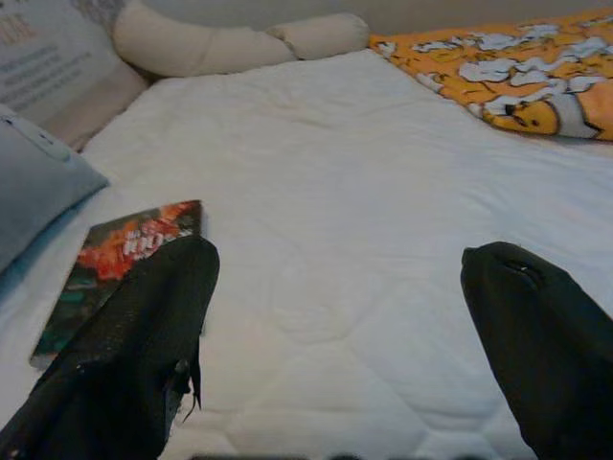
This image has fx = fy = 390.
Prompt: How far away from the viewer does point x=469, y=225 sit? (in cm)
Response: 43

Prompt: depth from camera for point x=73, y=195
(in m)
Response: 0.53

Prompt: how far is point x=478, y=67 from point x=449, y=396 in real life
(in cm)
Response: 81

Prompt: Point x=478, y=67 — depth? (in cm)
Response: 88

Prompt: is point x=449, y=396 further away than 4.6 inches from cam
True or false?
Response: True

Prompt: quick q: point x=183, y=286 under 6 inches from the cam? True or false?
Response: True

